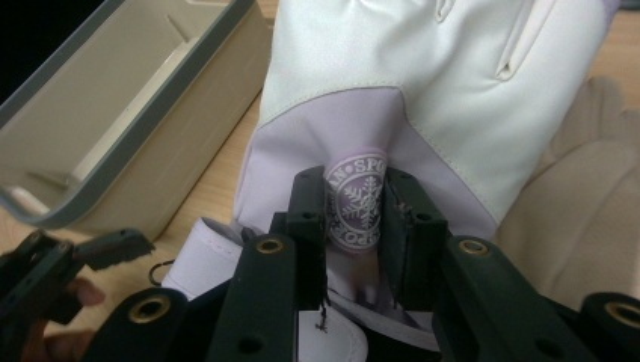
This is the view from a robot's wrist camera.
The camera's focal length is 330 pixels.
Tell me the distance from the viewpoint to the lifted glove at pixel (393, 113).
Somewhere near 0.092 m.

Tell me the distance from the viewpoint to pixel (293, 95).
Somewhere near 0.099 m.

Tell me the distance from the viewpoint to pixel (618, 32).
Somewhere near 0.245 m.

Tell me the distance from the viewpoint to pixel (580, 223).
Somewhere near 0.194 m.

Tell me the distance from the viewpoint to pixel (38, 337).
Somewhere near 0.186 m.

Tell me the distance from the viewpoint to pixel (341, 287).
Somewhere near 0.098 m.

